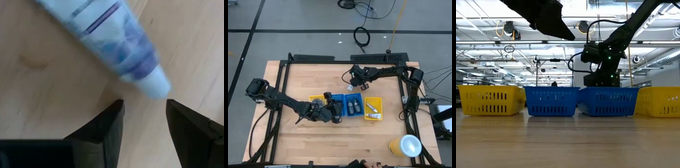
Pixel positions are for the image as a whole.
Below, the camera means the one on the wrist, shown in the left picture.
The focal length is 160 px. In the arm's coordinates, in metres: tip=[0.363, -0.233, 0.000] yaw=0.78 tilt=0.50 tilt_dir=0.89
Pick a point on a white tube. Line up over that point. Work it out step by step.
White tube: pixel (112, 41)
Spot straight below the gripper: (144, 106)
Gap right in the picture ≈ -0.026 m
Gap up in the picture ≈ 0.044 m
Picture right, in the arm's axes = (cos(yaw), sin(yaw)) = (cos(0.78), sin(0.78)) = (0.711, 0.703)
Picture up, in the arm's axes = (-sin(yaw), cos(yaw)) = (-0.703, 0.711)
Move = gap right × picture right + gap up × picture up = -0.026 × (0.711, 0.703) + 0.044 × (-0.703, 0.711) = (-0.049, 0.013) m
New position = tip + move = (0.363, -0.233) + (-0.049, 0.013) = (0.314, -0.220) m
Distance to move = √((-0.049)² + 0.013²) = 0.051 m
Lined up before the move (within 0.02 m)? 0.051 ≥ 0.02, so no
